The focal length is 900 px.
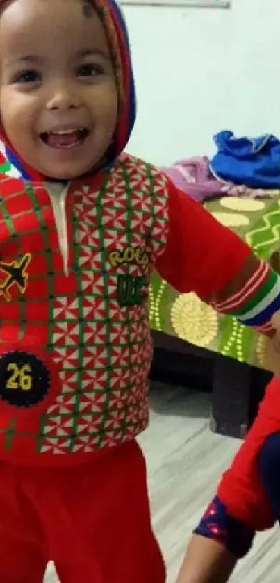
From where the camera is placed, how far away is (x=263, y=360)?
0.97m

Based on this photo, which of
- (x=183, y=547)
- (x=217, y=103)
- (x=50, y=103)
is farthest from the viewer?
(x=217, y=103)

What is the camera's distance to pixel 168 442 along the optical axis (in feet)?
5.21

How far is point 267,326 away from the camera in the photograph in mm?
885

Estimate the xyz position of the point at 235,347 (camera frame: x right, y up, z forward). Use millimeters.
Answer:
(159, -94, 1504)

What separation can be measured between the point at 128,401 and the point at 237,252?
175mm

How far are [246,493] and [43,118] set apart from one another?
0.48m

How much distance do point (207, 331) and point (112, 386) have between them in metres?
0.72

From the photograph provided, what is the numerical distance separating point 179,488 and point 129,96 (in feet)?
2.60

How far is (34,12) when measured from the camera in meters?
0.75

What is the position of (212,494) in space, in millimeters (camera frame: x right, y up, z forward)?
(115, -320, 1419)

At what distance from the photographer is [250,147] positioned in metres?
1.80

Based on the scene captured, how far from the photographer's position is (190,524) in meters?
1.34

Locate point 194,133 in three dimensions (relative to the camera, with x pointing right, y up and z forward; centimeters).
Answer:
(12, 35, 201)

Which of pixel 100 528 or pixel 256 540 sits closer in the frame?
pixel 100 528

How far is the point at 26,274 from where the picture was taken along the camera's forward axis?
791 mm

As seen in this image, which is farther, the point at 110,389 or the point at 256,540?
the point at 256,540

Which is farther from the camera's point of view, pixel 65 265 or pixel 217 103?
pixel 217 103

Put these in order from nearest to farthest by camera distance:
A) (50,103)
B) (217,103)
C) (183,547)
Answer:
(50,103)
(183,547)
(217,103)

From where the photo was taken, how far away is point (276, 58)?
6.18 ft

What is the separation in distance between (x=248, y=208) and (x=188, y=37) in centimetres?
53

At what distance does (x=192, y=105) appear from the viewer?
1990 millimetres

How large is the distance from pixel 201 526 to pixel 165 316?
566 millimetres
